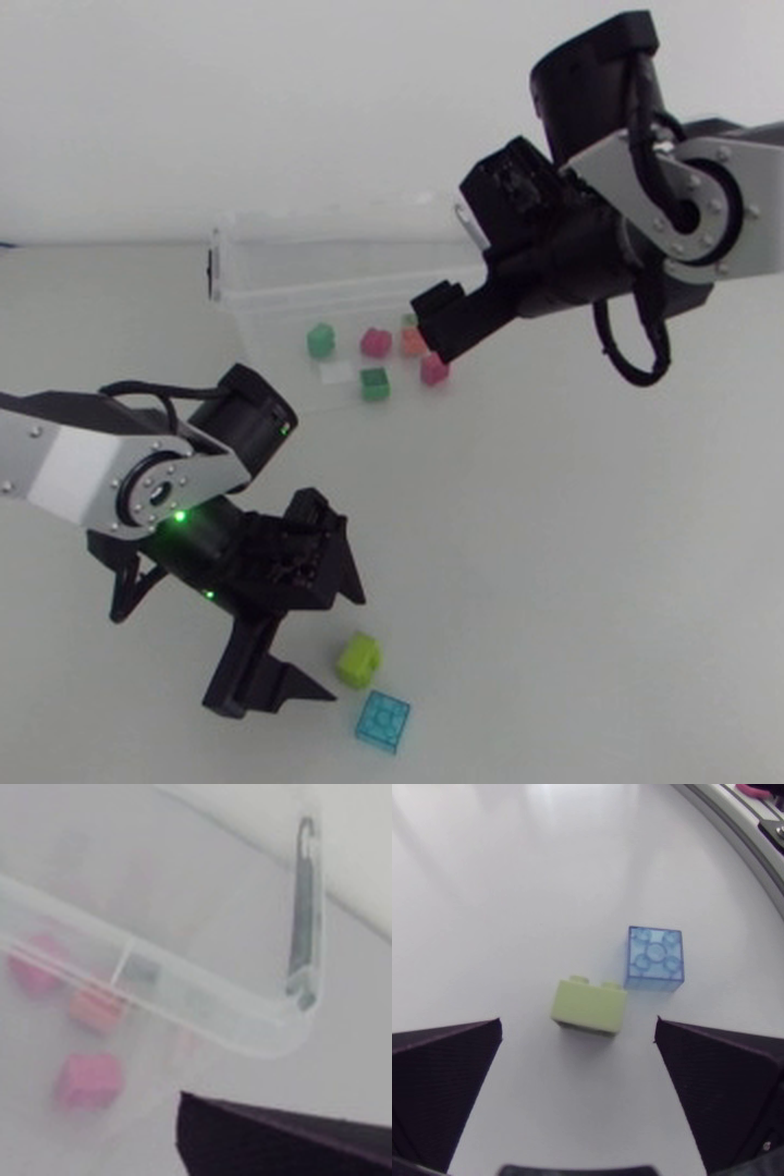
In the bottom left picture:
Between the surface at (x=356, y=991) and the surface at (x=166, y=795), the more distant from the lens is the surface at (x=356, y=991).
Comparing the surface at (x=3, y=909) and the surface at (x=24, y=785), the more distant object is the surface at (x=24, y=785).
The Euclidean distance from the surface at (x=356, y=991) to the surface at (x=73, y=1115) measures 0.305 m.
